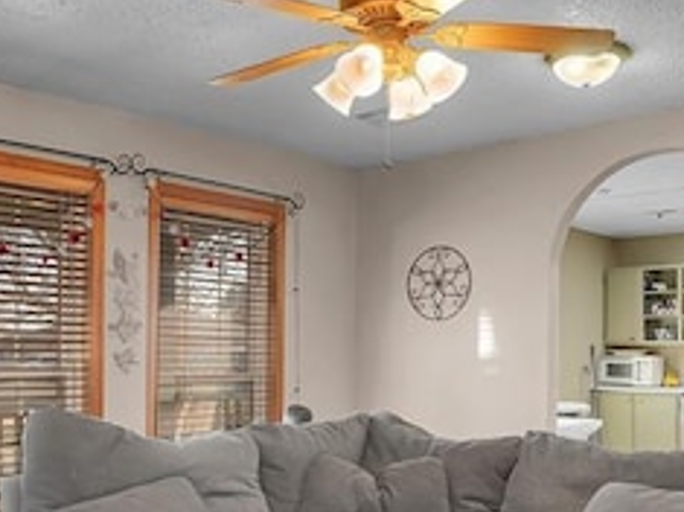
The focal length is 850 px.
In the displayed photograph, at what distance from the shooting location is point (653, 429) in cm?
812

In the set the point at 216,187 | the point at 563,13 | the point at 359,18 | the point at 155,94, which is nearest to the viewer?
the point at 359,18

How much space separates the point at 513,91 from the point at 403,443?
1.87 m

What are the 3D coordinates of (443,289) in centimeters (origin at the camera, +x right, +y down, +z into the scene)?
(65, 25, 575)

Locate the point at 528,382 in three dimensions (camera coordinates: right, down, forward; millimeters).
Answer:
(1117, 796, 5275)

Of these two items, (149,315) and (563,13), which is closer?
(563,13)

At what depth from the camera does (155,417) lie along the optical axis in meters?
4.77

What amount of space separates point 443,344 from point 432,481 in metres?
2.20

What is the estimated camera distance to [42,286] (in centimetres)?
429

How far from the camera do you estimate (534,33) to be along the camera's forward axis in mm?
2602

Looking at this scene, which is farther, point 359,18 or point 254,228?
point 254,228

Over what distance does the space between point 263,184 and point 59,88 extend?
163 cm

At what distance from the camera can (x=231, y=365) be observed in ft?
17.6

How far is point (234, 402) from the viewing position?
212 inches

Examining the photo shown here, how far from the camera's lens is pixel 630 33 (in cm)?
373

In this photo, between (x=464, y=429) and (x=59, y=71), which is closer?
(x=59, y=71)

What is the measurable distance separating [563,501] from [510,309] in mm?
2164

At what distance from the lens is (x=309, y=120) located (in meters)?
5.00

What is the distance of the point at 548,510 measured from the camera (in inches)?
131

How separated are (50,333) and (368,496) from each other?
1.91 meters

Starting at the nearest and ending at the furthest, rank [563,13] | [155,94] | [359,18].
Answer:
[359,18], [563,13], [155,94]

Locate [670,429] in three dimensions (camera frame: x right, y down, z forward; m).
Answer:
(2.96, 1.62, 7.95)

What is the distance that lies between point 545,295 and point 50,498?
3.38m
